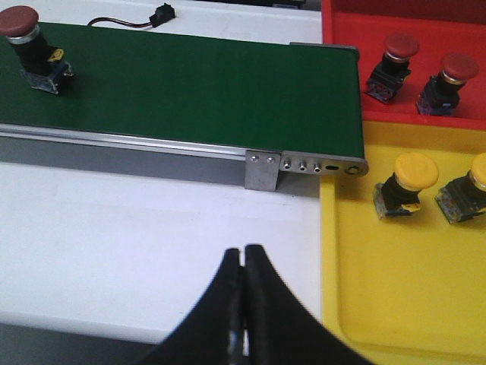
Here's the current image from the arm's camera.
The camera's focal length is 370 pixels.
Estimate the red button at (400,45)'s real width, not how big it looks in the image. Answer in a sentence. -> To grasp the red button at (400,45), the gripper must open about 0.035m.
